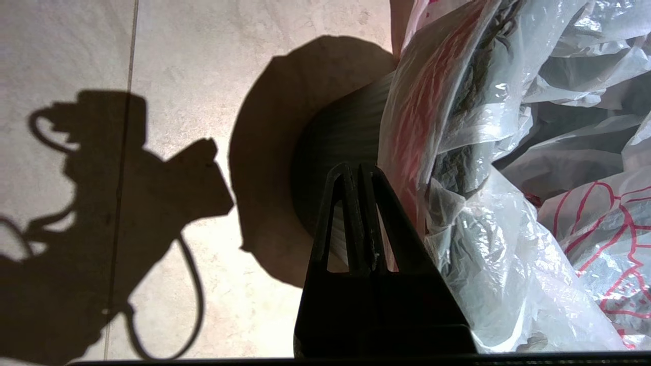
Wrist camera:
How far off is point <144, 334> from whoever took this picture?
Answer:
About 34.0 centimeters.
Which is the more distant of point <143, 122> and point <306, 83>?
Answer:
Point <306, 83>.
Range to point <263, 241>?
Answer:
About 37.8 centimeters.
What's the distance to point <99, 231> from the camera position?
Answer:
About 31.9 centimeters.
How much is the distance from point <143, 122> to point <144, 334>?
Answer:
About 21.6 centimeters.
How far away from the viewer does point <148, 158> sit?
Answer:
About 32.9 centimeters.
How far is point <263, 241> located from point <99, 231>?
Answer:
About 15.9 centimeters.
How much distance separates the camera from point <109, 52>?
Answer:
About 30.9 centimeters.
